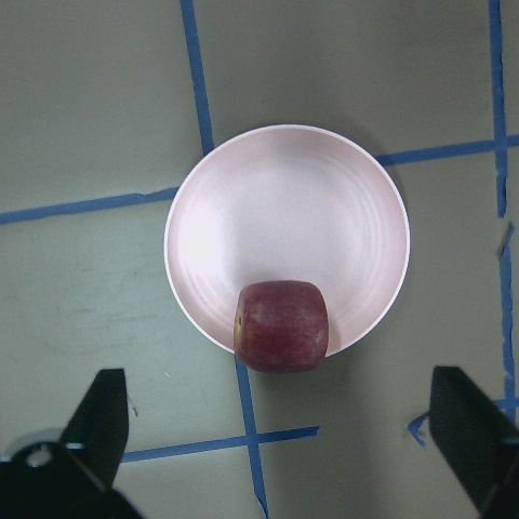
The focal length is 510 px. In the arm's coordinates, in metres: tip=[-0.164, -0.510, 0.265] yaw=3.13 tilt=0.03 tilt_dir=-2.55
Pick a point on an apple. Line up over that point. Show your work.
Apple: pixel (281, 318)
Spot straight below the gripper: (253, 243)
Gap right in the picture ≈ 0.018 m
Gap up in the picture ≈ -0.044 m
Picture right, in the arm's axes = (cos(yaw), sin(yaw)) = (cos(3.13), sin(3.13)) = (-1.000, 0.012)
Picture up, in the arm's axes = (-sin(yaw), cos(yaw)) = (-0.012, -1.000)
Move = gap right * picture right + gap up * picture up = 0.018 * (-1.000, 0.012) + (-0.044) * (-0.012, -1.000) = (-0.017, 0.044) m
Goal = tip + move = (-0.164, -0.510) + (-0.017, 0.044) = (-0.181, -0.466) m
Length of the move = sqrt((-0.017)^2 + 0.044^2) = 0.047 m
Already lined up (within 0.02 m)? 0.047 >= 0.02, so no
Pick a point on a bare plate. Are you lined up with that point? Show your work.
Bare plate: pixel (289, 200)
Spot straight below the gripper: (253, 243)
Gap right in the picture ≈ 0.030 m
Gap up in the picture ≈ 0.036 m
Picture right, in the arm's axes = (cos(yaw), sin(yaw)) = (cos(3.13), sin(3.13)) = (-1.000, 0.012)
Picture up, in the arm's axes = (-sin(yaw), cos(yaw)) = (-0.012, -1.000)
Move = gap right * picture right + gap up * picture up = 0.030 * (-1.000, 0.012) + 0.036 * (-0.012, -1.000) = (-0.030, -0.036) m
Goal = tip + move = (-0.164, -0.510) + (-0.030, -0.036) = (-0.194, -0.546) m
Length of the move = sqrt((-0.030)^2 + (-0.036)^2) = 0.047 m
Lined up (within 0.02 m)? 0.047 >= 0.02, so no
